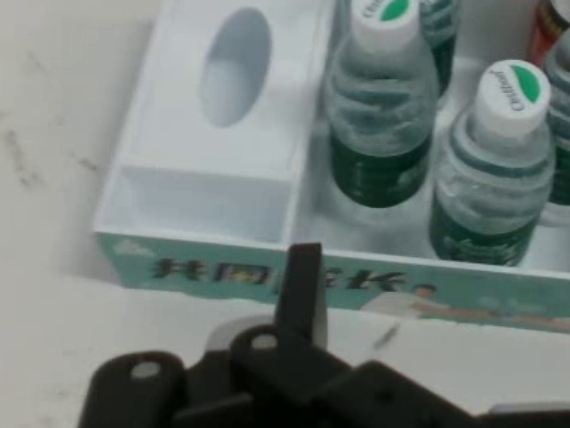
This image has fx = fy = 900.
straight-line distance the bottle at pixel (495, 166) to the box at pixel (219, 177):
6.5 inches
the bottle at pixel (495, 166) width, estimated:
2.1 inches
